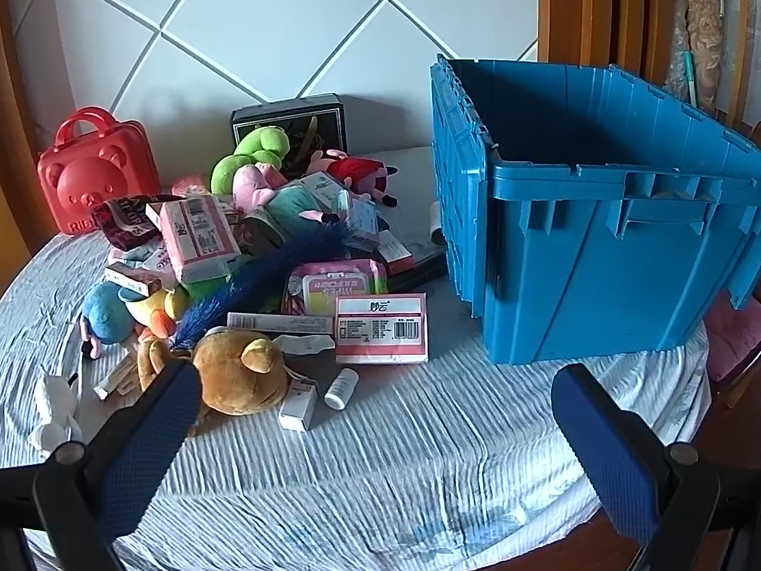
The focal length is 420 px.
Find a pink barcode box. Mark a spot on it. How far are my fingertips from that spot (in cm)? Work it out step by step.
Where the fingertips would meet: pixel (376, 360), depth ≈ 12.9 cm
Pink barcode box: pixel (382, 328), depth ≈ 51.3 cm
Ahead = object depth - fingertip depth = 51.3 - 12.9 = 38.4 cm
Right of the fingertips ≈ 1.0 cm
Down from the fingertips ≈ 6.8 cm
Distance = sqrt(ahead^2 + right^2 + down^2) = sqrt(38.4^2 + 1.0^2 + 6.8^2) = 39.0 cm
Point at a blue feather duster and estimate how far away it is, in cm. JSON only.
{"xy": [264, 284], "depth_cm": 56.4}
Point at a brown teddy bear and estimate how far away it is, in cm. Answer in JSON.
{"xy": [237, 373], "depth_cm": 40.8}
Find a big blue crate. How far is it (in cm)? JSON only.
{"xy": [606, 219], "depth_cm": 36.0}
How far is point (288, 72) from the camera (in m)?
1.014
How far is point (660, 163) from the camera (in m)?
0.581
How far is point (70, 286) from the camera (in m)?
0.715
